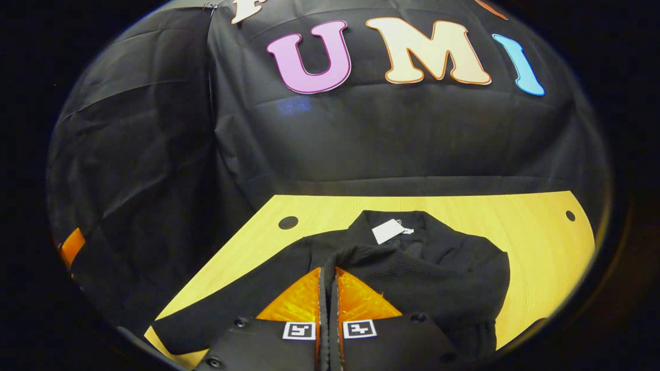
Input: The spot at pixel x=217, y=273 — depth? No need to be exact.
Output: The spot at pixel x=217, y=273 sits about 0.35 m away.
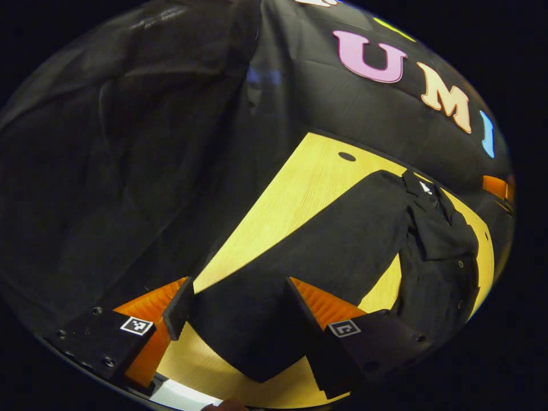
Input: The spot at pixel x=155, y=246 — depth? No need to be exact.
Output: The spot at pixel x=155, y=246 sits about 0.29 m away.
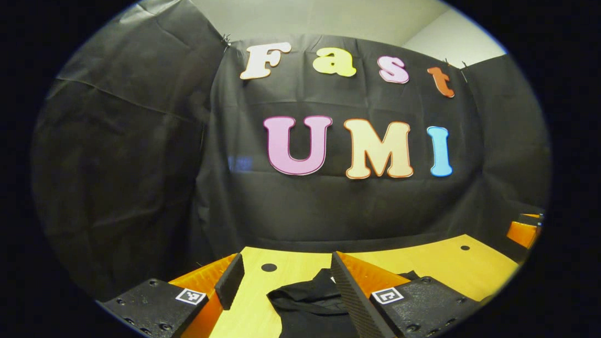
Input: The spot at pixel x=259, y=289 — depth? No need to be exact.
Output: The spot at pixel x=259, y=289 sits about 0.35 m away.
